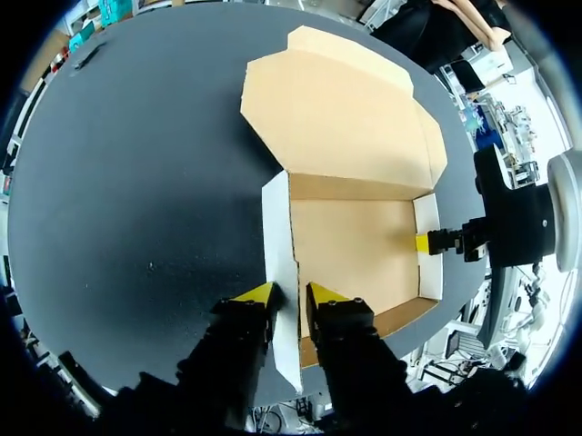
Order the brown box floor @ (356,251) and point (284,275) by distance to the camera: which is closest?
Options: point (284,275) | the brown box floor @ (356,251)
point (284,275)
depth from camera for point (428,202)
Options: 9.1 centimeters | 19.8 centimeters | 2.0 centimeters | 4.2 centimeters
19.8 centimeters
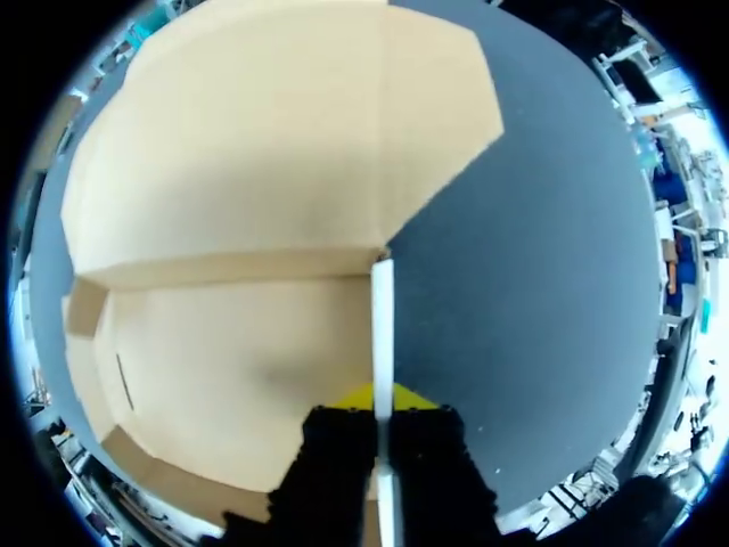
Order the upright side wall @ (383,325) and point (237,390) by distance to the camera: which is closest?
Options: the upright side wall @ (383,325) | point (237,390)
the upright side wall @ (383,325)
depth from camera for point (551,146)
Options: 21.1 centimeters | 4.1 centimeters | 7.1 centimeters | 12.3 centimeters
12.3 centimeters
